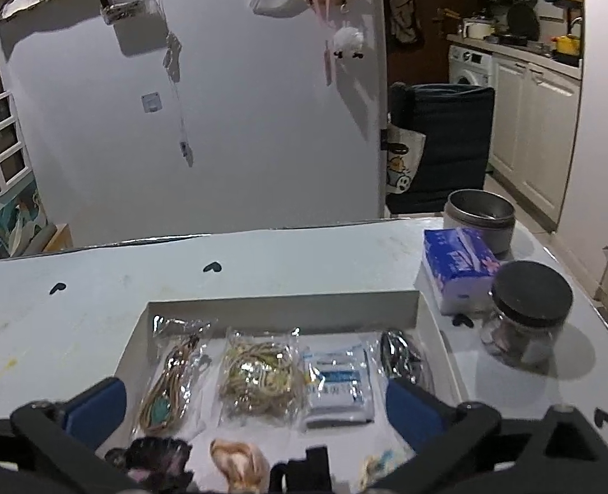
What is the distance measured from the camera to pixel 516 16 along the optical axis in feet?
7.523

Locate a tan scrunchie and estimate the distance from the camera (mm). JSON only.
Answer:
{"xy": [240, 460], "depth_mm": 302}

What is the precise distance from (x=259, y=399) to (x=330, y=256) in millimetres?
281

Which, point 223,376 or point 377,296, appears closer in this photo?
point 223,376

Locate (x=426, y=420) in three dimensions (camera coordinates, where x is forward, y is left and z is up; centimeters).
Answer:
(10.3, -3.4, -4.6)

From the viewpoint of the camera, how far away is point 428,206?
4.654 feet

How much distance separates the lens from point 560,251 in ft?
5.986

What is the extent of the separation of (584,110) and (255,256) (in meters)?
1.714

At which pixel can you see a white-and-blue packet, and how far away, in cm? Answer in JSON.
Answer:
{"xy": [337, 383], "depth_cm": 40.6}

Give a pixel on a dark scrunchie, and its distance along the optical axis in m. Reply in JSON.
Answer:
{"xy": [154, 456], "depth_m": 0.279}

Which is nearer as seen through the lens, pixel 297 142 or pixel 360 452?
pixel 360 452

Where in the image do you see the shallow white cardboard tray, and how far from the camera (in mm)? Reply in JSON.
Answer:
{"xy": [279, 304], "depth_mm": 461}

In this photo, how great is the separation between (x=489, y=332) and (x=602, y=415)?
6.59 inches

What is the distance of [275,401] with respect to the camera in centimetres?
37.3

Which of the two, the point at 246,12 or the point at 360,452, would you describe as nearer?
the point at 360,452

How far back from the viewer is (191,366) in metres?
0.431

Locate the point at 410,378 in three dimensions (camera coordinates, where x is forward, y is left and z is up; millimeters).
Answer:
(388, -107, -127)

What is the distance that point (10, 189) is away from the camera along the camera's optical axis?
3.430 feet

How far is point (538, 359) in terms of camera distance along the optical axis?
15.58 inches

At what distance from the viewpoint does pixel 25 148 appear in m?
1.133

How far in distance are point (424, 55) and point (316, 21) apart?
2293mm
